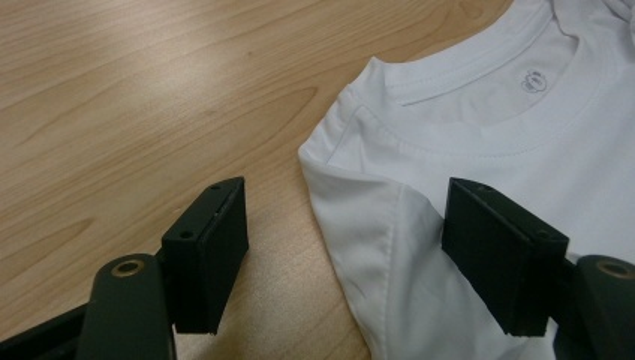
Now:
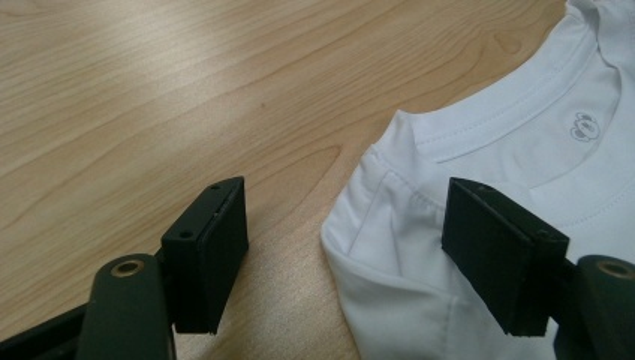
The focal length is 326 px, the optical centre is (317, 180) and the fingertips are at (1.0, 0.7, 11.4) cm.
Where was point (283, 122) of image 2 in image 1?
[267, 67]
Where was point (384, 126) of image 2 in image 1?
[358, 72]
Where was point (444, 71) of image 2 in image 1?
[413, 30]
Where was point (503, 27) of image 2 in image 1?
out of view
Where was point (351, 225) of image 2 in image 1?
[325, 149]
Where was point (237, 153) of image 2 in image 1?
[224, 91]
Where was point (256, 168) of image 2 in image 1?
[242, 103]
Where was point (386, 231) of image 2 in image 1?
[356, 156]
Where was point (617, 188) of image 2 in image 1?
[556, 128]
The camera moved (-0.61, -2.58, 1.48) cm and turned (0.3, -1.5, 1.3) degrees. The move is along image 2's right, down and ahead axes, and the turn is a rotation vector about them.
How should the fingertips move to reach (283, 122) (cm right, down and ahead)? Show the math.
In image 1: (267, 67)
Lens distortion: small
Without the rotation = (267, 67) rotated by (-0.3, 1.5, -1.3) degrees = (273, 70)
Parallax in y = 70 - 122 = -52 px
Pixels from centre = 70 - 180 = -110 px
Depth = (focal length * move down - pixels from centre * move ahead) / parallax = (326 * (-2.58) - (-110) * 1.48) / (-52) = (-841.08 - (-162.8)) / (-52) = -678.28 / (-52) = 13.0 cm
Right of the camera = (x - centre x) * depth / focal length = (283 - 317) * 13.0 / 326 = -1.4 cm
Down from the camera = (y - centre y) * depth / focal length = (122 - 180) * 13.0 / 326 = -2.3 cm
From the fingertips = (right, down, depth) - fingertips = (-1.4, -2.3, 13.0) - (1.0, 0.7, 11.4) = (-2.4, -3.0, 1.6) cm
Between the fingers? no
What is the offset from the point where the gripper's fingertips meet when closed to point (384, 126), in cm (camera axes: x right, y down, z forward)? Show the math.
In image 1: (358, 72)
Lens distortion: small
Without the rotation = (358, 72) rotated by (-0.3, 1.5, -1.3) degrees = (364, 73)
Parallax in y = 73 - 126 = -53 px
Pixels from centre = 73 - 180 = -107 px
Depth = (focal length * move down - pixels from centre * move ahead) / parallax = (326 * (-2.58) - (-107) * 1.48) / (-53) = (-841.08 - (-158.36)) / (-53) = -682.72 / (-53) = 12.9 cm
Right of the camera = (x - centre x) * depth / focal length = (384 - 317) * 12.9 / 326 = 2.7 cm
Down from the camera = (y - centre y) * depth / focal length = (126 - 180) * 12.9 / 326 = -2.1 cm
From the fingertips = (right, down, depth) - fingertips = (2.7, -2.1, 12.9) - (1.0, 0.7, 11.4) = (1.7, -2.8, 1.5) cm
Between the fingers? no
